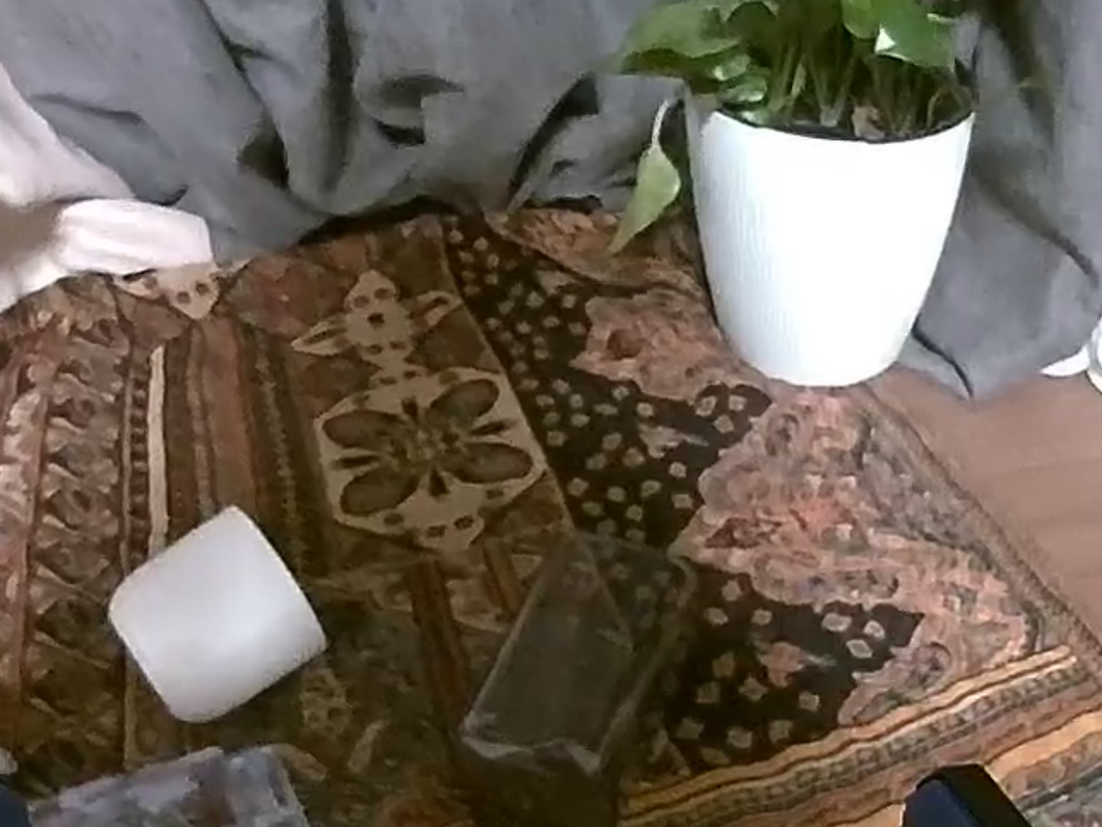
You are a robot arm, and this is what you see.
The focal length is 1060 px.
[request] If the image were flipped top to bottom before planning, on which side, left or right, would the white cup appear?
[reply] Left
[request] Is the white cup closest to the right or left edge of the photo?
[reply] Left
